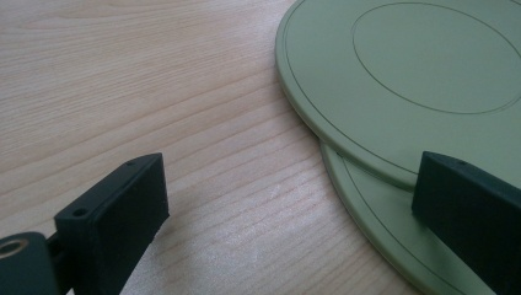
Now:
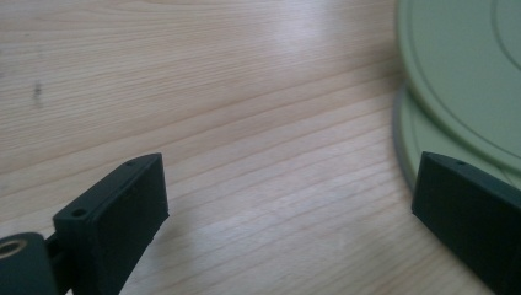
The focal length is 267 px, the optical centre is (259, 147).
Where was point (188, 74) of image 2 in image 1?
[102, 89]
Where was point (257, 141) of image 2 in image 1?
[171, 153]
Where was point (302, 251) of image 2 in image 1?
[213, 267]
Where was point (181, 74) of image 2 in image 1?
[94, 90]
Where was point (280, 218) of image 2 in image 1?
[191, 233]
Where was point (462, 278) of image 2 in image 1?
[387, 276]
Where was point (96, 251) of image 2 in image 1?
on the gripper
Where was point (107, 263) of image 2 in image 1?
on the gripper
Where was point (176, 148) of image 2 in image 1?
[82, 169]
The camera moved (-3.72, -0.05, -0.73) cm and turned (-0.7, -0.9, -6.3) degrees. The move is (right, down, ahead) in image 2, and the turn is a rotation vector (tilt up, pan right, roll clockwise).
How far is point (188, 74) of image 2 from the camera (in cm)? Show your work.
Same point in image 1: (102, 89)
Lens distortion: small
Corrected for the turn = (102, 89) rotated by (0.7, 0.9, 6.3) degrees = (115, 70)
Disparity in x = 115 - 188 = -73 px
Pixels from centre = 115 - 259 = -144 px
Depth = (focal length * move right - pixels from centre * move ahead) / disparity = (267 * (-3.72) - (-144) * (-0.73)) / (-73) = (-993.24 - 105.12) / (-73) = -1098.36 / (-73) = 15.0 cm
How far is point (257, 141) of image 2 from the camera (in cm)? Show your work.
Same point in image 1: (171, 153)
Lens distortion: small
Corrected for the turn = (171, 153) rotated by (0.7, 0.9, 6.3) degrees = (176, 140)
Disparity in x = 176 - 257 = -81 px
Pixels from centre = 176 - 259 = -83 px
Depth = (focal length * move right - pixels from centre * move ahead) / disparity = (267 * (-3.72) - (-83) * (-0.73)) / (-81) = (-993.24 - 60.59) / (-81) = -1053.83 / (-81) = 13.0 cm
